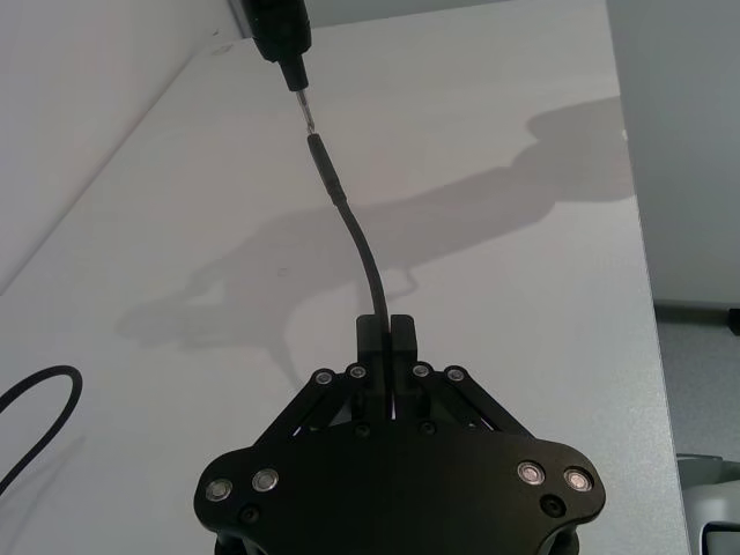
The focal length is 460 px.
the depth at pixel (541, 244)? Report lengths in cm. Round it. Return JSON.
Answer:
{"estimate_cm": 31}
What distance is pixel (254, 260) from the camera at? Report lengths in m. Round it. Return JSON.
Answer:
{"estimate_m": 0.36}
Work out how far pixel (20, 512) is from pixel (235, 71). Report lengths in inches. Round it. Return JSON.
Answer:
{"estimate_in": 23}
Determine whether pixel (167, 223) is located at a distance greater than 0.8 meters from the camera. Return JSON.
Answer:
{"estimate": false}
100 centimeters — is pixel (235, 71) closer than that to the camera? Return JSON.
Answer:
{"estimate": true}
